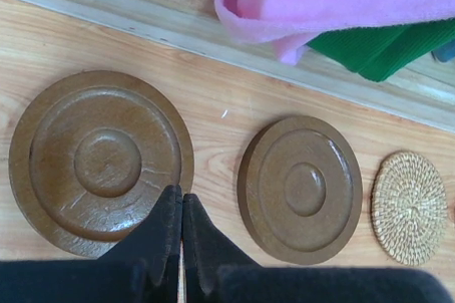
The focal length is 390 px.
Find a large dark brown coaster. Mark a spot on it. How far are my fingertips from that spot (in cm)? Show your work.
Where the fingertips would meet: at (181, 199), depth ≈ 14.9 cm
Large dark brown coaster: at (100, 141), depth ≈ 23.2 cm
Ahead = object depth - fingertip depth = 23.2 - 14.9 = 8.3 cm
Right of the fingertips ≈ -4.8 cm
Down from the fingertips ≈ -2.4 cm
Total distance = sqrt(ahead^2 + right^2 + down^2) = sqrt(8.3^2 + (-4.8)^2 + (-2.4)^2) = 9.9 cm
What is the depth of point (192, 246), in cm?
9.1
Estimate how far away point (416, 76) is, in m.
0.287
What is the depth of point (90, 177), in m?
0.229
